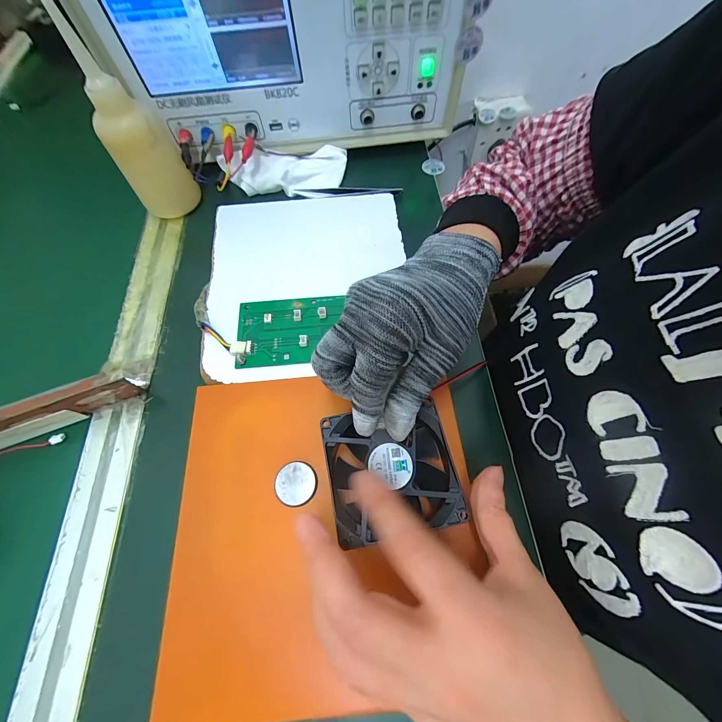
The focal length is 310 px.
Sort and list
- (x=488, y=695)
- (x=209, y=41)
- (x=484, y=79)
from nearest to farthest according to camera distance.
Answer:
(x=488, y=695) < (x=209, y=41) < (x=484, y=79)

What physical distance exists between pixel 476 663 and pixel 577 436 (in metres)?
0.123

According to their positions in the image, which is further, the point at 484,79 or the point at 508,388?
the point at 484,79

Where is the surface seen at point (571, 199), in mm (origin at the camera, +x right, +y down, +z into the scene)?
(173, -133, 257)

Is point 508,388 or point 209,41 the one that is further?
point 209,41

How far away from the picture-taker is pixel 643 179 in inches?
7.06

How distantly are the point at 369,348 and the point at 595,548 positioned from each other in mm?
162

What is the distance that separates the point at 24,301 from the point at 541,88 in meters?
0.954

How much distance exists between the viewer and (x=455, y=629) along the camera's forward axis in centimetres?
12.4

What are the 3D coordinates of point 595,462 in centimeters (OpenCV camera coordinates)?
(12.7, 5.5, 16.9)

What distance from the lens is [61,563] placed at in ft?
0.725

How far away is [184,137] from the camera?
35.8cm

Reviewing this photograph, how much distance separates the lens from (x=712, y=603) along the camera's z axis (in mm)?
131

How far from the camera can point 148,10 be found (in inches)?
10.65

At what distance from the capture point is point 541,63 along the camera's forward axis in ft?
1.487

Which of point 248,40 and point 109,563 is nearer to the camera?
point 109,563

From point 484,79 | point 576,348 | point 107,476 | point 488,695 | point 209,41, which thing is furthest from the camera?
point 484,79

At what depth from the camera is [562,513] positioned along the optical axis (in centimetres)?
18.6

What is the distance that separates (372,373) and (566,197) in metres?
0.234

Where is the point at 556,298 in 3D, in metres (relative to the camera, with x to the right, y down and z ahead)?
(0.129, -0.041, 0.207)

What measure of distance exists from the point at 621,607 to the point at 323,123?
23.71 inches

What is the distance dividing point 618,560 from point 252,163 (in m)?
0.468

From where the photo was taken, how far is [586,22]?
41.1cm
